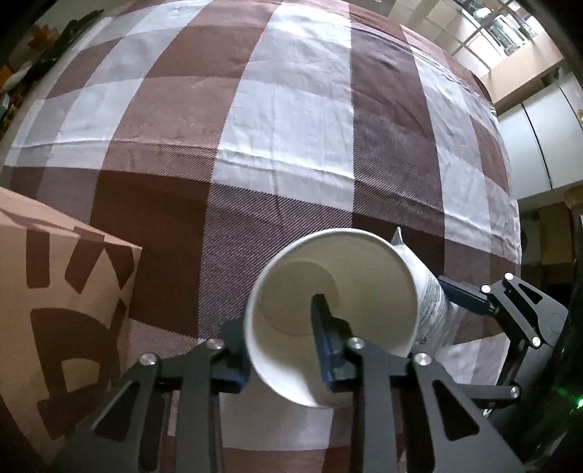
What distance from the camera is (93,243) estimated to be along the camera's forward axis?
7.7cm

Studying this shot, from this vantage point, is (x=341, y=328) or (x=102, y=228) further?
(x=102, y=228)

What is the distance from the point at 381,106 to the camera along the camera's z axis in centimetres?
17.0

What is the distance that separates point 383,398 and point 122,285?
145 mm

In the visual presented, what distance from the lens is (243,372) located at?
7.4cm

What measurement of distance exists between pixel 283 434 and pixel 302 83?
296 mm

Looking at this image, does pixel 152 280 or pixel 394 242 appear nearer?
pixel 152 280

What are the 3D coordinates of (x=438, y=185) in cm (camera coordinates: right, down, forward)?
(14.5, -5.6, 17.1)

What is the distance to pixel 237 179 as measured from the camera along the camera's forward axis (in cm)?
14.4

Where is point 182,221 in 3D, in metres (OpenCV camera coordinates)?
(-0.068, -0.015, 0.136)

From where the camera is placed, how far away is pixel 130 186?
0.432 feet

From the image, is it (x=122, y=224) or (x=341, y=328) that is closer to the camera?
(x=341, y=328)

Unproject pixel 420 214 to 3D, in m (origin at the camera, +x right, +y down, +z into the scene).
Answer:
(0.113, -0.026, 0.164)

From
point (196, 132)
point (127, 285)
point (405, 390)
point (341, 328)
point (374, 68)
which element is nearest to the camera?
point (405, 390)

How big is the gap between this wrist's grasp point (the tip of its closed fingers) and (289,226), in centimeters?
4.9

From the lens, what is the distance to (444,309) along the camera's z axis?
0.418 ft

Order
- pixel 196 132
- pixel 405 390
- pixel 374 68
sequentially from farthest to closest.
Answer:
pixel 374 68
pixel 196 132
pixel 405 390

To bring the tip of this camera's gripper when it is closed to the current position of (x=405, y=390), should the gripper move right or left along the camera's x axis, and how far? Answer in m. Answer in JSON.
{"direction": "right", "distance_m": 0.047}

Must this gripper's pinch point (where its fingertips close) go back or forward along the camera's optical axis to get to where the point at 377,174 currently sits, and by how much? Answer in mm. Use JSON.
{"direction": "forward", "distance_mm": 30}

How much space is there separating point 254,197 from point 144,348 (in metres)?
0.133

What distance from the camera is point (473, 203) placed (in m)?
0.179

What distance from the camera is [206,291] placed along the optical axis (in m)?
0.135

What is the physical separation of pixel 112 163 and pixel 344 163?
0.185 metres

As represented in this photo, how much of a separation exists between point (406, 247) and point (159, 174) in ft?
0.588

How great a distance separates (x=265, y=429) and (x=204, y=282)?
12.5cm

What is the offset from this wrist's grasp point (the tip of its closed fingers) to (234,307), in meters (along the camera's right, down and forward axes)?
(-0.033, 0.005, 0.006)

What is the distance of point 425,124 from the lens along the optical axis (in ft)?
0.583
